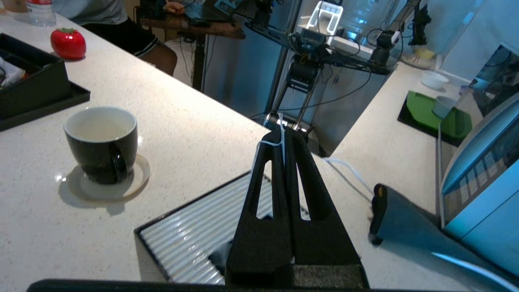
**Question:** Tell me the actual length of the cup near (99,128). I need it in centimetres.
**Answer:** around 11.6 cm

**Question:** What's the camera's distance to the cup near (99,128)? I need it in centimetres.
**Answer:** around 40.4 cm

